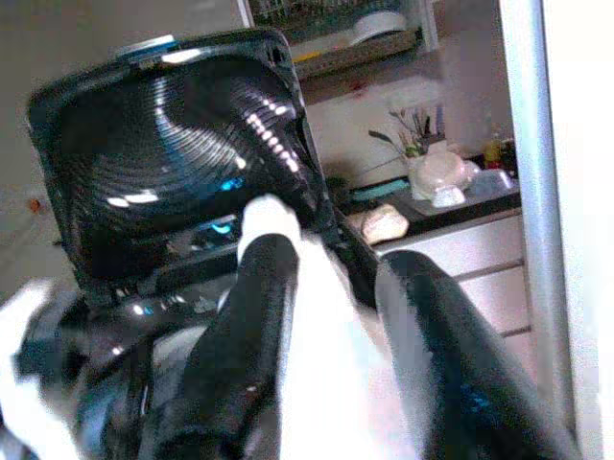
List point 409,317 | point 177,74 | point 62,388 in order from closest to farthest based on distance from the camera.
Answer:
point 409,317, point 62,388, point 177,74

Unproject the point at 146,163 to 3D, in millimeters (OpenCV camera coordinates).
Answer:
(-300, -120, 718)

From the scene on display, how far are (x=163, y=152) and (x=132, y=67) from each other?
0.165 metres

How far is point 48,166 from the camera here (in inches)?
28.47

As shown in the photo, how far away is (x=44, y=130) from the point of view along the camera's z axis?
71.7 centimetres

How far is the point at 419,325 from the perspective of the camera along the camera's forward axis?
71 millimetres

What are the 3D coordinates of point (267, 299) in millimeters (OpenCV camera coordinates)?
(-7, 13, 72)

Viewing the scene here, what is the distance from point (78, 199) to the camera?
725mm

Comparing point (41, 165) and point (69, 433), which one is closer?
point (69, 433)

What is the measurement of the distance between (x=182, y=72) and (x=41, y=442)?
664mm

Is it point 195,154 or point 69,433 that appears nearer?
point 69,433

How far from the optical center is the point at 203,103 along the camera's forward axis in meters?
0.713

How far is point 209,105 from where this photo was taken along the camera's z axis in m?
0.714

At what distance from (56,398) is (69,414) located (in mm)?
12

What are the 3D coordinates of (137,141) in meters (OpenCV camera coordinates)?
(-0.316, -0.161, 0.715)

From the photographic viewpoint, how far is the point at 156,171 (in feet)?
2.362

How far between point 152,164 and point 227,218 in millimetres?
171

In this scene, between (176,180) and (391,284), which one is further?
(176,180)

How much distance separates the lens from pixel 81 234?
2.423 ft

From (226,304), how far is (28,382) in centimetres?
15.3

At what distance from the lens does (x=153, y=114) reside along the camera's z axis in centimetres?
71.3

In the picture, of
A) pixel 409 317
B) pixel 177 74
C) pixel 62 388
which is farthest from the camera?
pixel 177 74

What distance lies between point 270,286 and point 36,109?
33.29 inches
